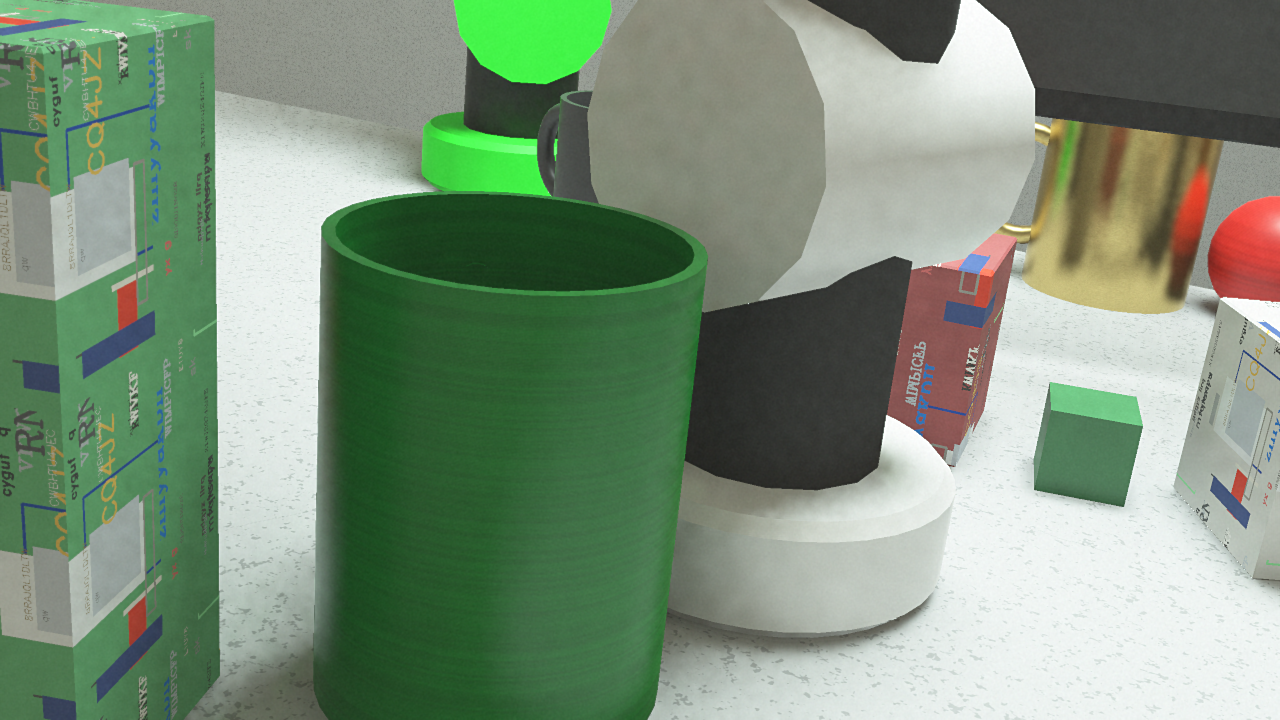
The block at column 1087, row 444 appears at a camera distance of 47.0 centimetres.
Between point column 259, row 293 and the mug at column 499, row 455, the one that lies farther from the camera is point column 259, row 293.
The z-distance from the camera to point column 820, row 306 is 35.9 centimetres.
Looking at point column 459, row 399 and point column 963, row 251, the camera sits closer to point column 459, row 399.
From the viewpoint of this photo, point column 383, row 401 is 27.8 centimetres away.
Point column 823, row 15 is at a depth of 33.1 centimetres.
